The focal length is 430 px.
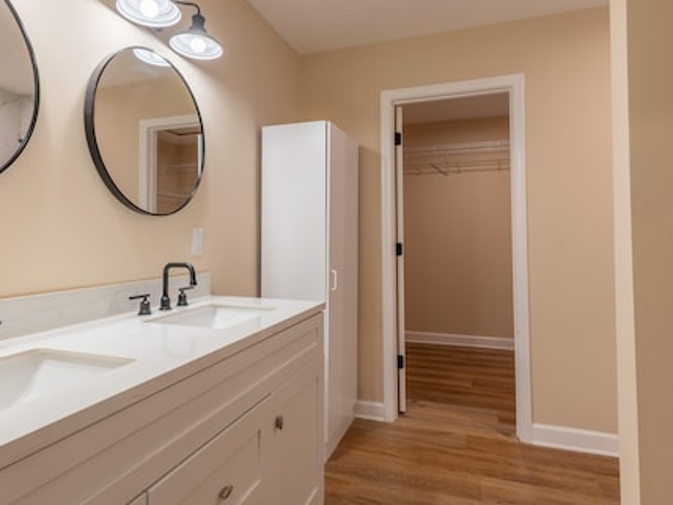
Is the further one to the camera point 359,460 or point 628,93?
point 359,460

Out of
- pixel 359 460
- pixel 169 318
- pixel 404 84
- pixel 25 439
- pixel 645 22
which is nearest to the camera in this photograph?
pixel 25 439

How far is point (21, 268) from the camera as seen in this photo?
1.13 meters

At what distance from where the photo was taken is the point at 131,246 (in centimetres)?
152

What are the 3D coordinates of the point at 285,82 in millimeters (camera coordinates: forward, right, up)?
(2816, -352, 1151)

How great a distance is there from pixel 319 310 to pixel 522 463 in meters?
1.57

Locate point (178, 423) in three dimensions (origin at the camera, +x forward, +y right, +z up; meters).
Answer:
(0.89, -0.33, -0.35)

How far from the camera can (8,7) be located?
1.05m

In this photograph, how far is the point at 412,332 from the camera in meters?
4.95

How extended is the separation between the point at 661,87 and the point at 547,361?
6.51 ft

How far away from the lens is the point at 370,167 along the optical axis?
291 centimetres

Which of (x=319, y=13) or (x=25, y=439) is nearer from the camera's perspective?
(x=25, y=439)

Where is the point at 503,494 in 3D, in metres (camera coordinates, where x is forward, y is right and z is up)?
(2.14, 0.77, -1.12)

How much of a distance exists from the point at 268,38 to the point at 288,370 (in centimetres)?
207

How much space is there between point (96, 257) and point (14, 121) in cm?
47

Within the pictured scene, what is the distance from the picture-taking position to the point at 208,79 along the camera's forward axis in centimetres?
195

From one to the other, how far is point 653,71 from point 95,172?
1.57 metres

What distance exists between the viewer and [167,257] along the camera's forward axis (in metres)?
1.71

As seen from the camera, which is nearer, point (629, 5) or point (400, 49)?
point (629, 5)

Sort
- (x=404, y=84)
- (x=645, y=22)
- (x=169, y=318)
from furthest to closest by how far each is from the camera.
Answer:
(x=404, y=84) > (x=169, y=318) > (x=645, y=22)

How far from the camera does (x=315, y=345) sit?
167cm

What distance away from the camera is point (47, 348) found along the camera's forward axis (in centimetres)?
102

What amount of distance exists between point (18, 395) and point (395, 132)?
8.29ft
